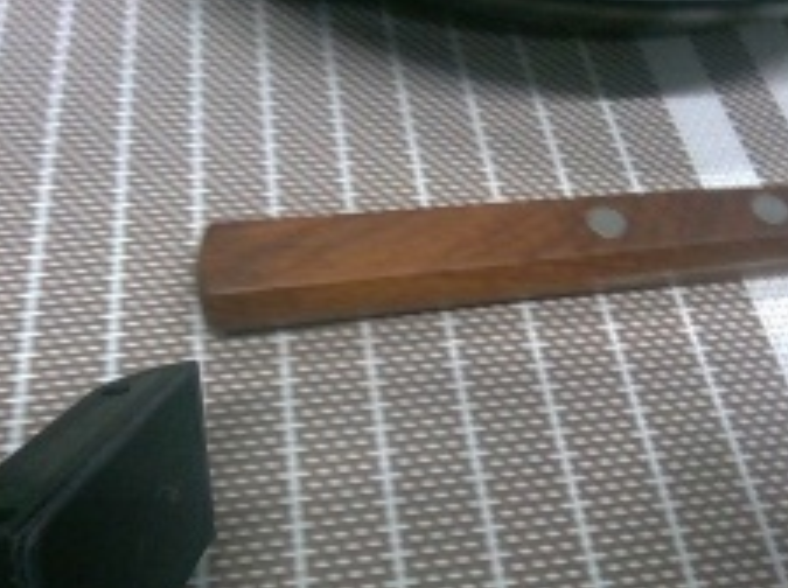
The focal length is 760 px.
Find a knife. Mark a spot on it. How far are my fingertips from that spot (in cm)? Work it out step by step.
Where the fingertips would meet: pixel (520, 432), depth: about 11.4 cm
Knife: pixel (292, 271), depth: about 11.3 cm
Forward = object depth - fingertip depth = 11.3 - 11.4 = -0.1 cm
Right of the fingertips: about -3.4 cm
Down from the fingertips: about -2.4 cm
Straight-line distance = sqrt(forward^2 + right^2 + down^2) = sqrt((-0.1)^2 + (-3.4)^2 + (-2.4)^2) = 4.2 cm
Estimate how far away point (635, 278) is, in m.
0.122
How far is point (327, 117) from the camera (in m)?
0.141
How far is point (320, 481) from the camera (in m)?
0.106
